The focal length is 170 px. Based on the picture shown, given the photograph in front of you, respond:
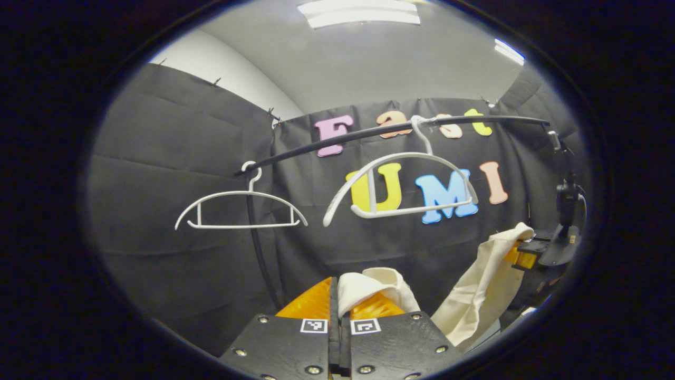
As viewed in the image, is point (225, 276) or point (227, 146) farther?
point (227, 146)

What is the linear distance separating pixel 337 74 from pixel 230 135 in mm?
2076

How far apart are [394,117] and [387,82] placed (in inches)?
69.85

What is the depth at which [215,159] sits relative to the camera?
73.0 centimetres

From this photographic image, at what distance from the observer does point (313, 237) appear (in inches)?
36.10

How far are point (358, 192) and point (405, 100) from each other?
36.61 inches

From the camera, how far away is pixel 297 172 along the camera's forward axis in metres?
1.079

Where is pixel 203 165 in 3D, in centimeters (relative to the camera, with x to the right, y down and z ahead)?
(-68.2, -15.6, 65.3)

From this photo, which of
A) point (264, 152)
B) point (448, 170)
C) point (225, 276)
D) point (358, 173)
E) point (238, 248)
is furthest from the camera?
point (264, 152)

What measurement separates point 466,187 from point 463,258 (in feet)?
2.231

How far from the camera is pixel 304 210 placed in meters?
0.986

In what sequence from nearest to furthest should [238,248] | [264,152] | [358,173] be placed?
1. [358,173]
2. [238,248]
3. [264,152]

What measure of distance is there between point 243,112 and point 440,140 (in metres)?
1.392

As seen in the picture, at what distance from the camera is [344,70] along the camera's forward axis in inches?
75.25

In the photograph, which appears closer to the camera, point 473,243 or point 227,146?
point 473,243

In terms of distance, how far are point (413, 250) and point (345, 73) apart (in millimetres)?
2696

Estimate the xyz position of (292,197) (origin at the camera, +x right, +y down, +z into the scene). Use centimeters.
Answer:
(-27.6, 3.6, 101.5)

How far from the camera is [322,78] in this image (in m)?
2.022

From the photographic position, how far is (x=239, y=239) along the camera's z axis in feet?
2.447

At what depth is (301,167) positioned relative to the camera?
1.094 m

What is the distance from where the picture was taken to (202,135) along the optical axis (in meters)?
0.649

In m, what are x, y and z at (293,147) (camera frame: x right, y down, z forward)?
(-0.331, -0.382, 1.194)
